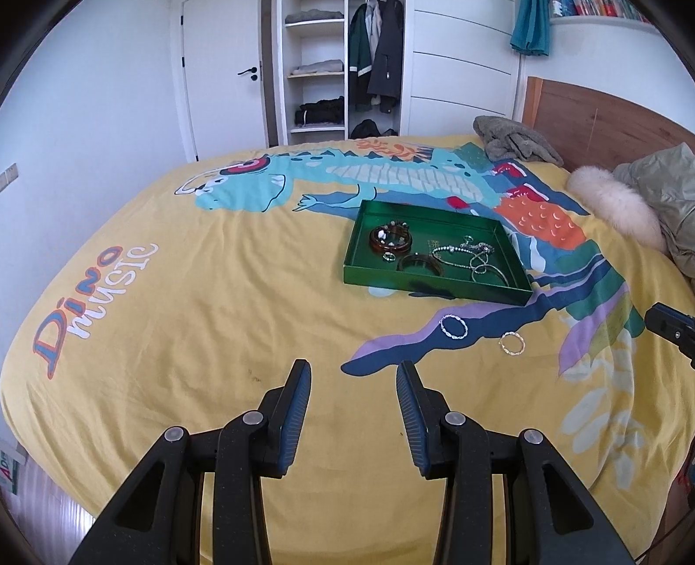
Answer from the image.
bed pixel ... x=193, y=313
the spot at x=363, y=426 camera range ... 24.9 cm
